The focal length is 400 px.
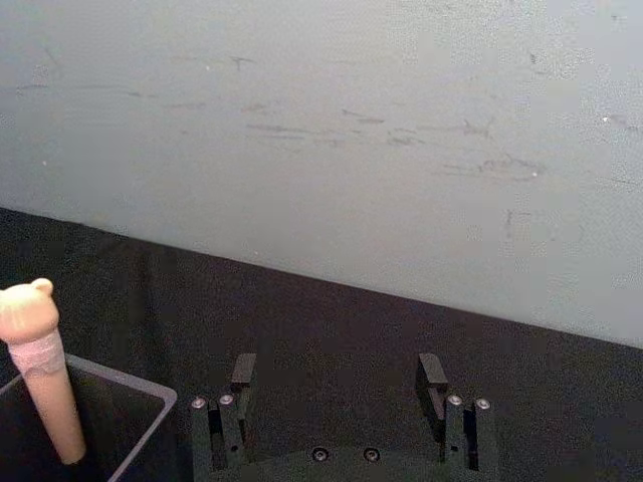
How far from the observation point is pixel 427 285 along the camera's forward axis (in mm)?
424

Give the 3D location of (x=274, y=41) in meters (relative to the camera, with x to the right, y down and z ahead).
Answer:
(-0.040, -0.179, 0.353)

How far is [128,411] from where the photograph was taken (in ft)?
0.529

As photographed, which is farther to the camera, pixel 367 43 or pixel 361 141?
pixel 361 141

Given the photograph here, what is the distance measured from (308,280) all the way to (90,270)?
9.37 inches

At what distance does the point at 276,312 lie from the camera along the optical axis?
39.0cm

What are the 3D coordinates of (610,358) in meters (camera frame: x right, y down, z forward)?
(0.269, 0.109, 0.362)

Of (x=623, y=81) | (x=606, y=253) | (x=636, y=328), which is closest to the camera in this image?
(x=623, y=81)

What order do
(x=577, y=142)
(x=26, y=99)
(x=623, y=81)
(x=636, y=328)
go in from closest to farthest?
(x=623, y=81), (x=577, y=142), (x=636, y=328), (x=26, y=99)

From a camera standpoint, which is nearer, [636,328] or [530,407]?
[530,407]

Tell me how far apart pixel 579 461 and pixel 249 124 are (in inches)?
15.33

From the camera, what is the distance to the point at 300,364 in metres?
0.335

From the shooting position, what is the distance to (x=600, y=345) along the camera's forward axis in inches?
14.86

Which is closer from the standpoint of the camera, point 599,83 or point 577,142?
point 599,83

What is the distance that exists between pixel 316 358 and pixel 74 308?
0.779ft

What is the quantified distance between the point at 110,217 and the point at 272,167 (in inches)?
9.63

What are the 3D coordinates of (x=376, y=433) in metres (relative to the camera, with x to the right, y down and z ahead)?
(0.041, 0.138, 0.283)

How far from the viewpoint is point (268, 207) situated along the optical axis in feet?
1.424

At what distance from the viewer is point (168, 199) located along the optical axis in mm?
466

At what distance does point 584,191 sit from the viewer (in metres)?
0.339

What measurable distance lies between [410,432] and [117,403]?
20.7 cm

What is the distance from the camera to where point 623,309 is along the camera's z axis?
0.379 m
